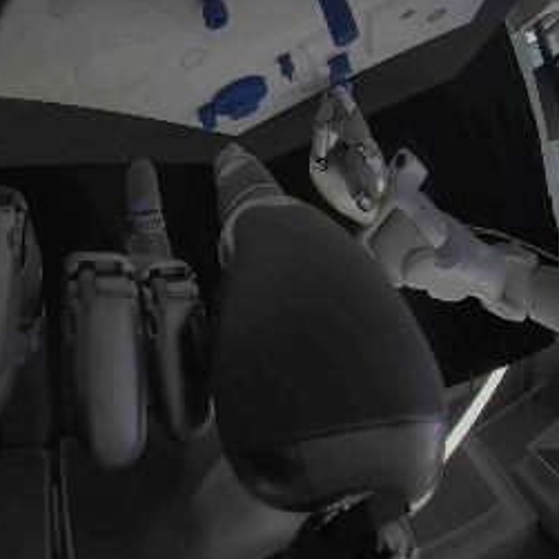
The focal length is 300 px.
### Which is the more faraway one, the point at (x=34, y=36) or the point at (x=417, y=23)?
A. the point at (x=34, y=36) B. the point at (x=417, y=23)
B. the point at (x=417, y=23)

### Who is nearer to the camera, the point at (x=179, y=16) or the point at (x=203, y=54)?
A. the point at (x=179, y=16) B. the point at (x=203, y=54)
A. the point at (x=179, y=16)

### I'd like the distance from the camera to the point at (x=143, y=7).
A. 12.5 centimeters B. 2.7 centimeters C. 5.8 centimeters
A. 12.5 centimeters

